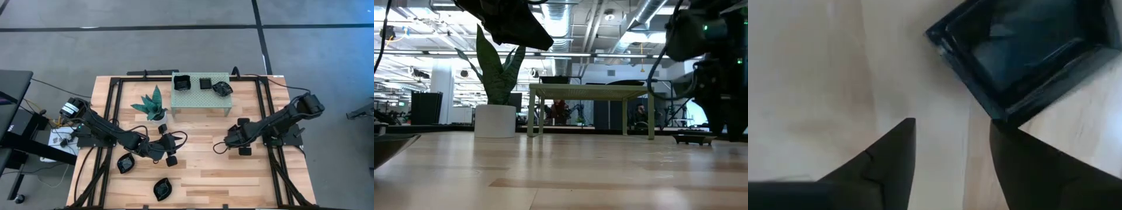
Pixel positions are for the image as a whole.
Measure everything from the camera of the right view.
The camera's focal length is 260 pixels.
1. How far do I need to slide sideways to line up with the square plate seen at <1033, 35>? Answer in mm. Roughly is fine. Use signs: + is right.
32
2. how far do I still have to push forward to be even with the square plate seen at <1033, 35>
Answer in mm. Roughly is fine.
11
